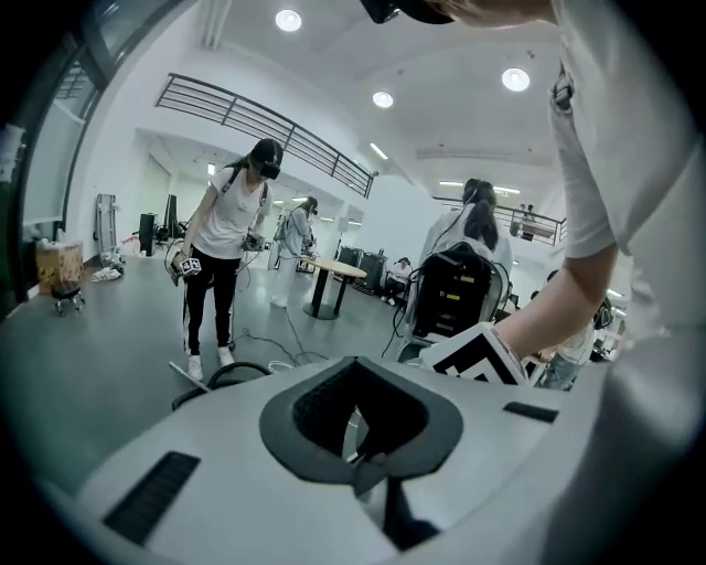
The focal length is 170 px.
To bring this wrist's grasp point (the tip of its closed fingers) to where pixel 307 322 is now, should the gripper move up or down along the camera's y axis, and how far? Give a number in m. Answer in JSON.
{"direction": "down", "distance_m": 0.539}

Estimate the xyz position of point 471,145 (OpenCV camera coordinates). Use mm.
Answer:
(4798, -5484, 4851)

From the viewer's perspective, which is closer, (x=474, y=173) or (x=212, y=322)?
(x=212, y=322)

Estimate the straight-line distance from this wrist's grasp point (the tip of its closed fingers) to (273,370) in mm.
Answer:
1445

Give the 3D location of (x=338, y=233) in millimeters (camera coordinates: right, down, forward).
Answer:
(-513, -1447, 5165)

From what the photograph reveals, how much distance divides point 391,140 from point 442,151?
250.1 centimetres

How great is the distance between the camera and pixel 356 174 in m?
5.24

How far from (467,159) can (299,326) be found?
908.9cm

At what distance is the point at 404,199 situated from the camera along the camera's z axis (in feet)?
15.52

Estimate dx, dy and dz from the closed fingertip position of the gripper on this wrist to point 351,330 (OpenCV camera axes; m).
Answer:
(-0.049, 0.676, 2.174)

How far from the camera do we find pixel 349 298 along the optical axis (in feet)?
12.22

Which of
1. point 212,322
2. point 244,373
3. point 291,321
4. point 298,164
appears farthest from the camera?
point 298,164

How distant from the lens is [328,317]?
2.47 metres

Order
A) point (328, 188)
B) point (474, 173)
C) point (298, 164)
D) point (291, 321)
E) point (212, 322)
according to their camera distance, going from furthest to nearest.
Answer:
point (474, 173) > point (328, 188) > point (298, 164) > point (291, 321) > point (212, 322)

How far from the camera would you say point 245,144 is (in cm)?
265.6

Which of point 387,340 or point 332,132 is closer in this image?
point 387,340

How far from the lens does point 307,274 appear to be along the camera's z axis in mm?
4991

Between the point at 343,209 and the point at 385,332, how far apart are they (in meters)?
4.22

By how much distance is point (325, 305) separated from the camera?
2.95 metres

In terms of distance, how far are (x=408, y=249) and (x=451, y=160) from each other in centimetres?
591.5

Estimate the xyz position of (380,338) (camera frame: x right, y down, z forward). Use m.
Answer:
(0.367, 0.849, 2.281)

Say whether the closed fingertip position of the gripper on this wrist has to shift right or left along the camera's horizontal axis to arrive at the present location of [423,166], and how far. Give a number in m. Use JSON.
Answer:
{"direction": "right", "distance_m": 3.603}

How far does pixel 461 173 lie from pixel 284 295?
380.80 inches

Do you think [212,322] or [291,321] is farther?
[291,321]

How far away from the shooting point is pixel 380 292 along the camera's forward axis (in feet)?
15.09

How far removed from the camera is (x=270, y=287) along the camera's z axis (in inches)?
118.36

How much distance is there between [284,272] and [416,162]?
343.81 inches
